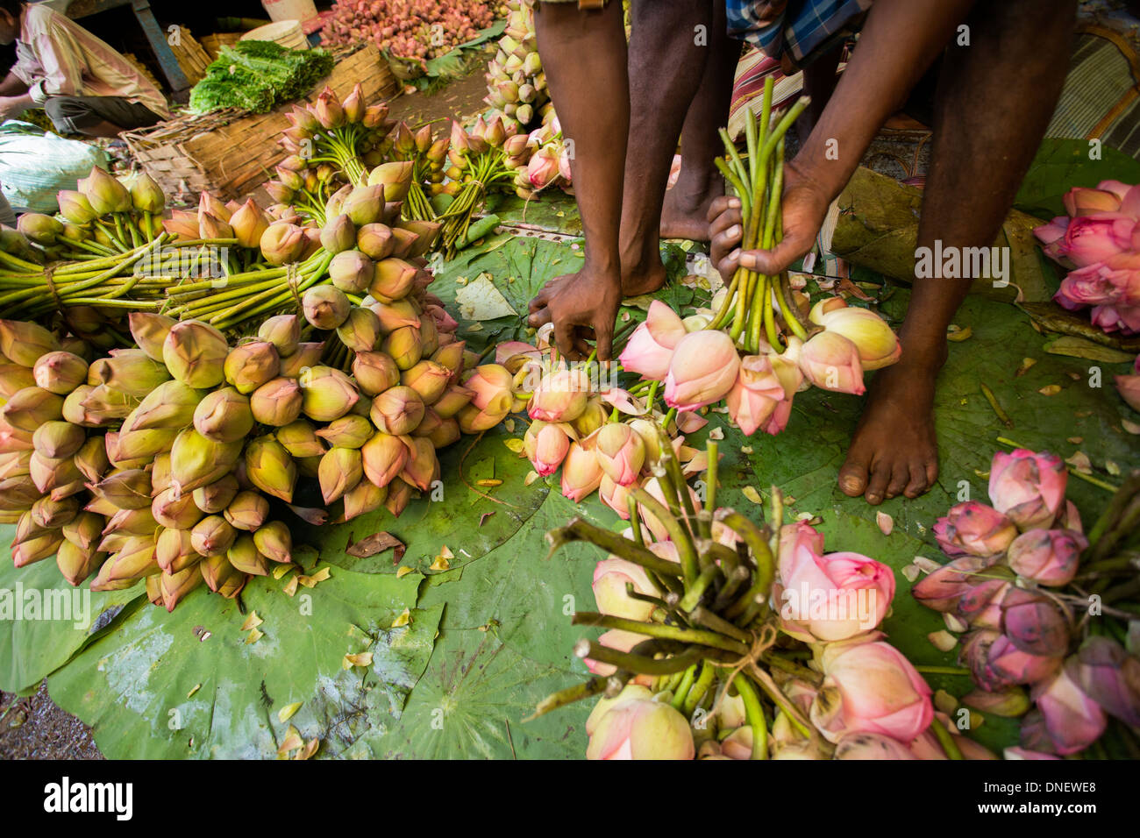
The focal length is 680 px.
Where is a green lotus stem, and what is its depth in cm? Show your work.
Position in the image: (660, 632)
Opposite edges: (573, 616), (747, 648)
Span in the image = sqrt((747 - 573)^2 + (648 - 616)^2) = 177 px
Real span: about 9.8 cm
Depth = focal length * real span / span in the image = 680 * 9.8 / 177 = 37.6 cm
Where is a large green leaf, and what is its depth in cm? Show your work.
Position in the image: (257, 678)
Opposite edges: (61, 705), (434, 633)
Span in the image = sqrt((434 - 61)^2 + (705 - 633)^2) = 380 px
Real span: about 33.6 cm
Depth = focal length * real span / span in the image = 680 * 33.6 / 380 = 60.1 cm
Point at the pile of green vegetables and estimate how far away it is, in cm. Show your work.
Position in the image: (259, 76)
Opposite edges: (190, 93), (331, 60)
Span in the image = sqrt((331 - 190)^2 + (93 - 60)^2) = 145 px
Real span: about 37.1 cm
Depth = focal length * real span / span in the image = 680 * 37.1 / 145 = 174.0 cm
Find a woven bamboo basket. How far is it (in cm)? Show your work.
Position in the image: (243, 135)
Opposite edges: (147, 173), (391, 73)
Span in the image = sqrt((391 - 147)^2 + (173 - 73)^2) = 264 px
Real span: about 58.3 cm
Depth = focal length * real span / span in the image = 680 * 58.3 / 264 = 150.2 cm
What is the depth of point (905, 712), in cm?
37.0
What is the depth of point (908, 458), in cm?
60.6
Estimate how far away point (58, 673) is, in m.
0.644
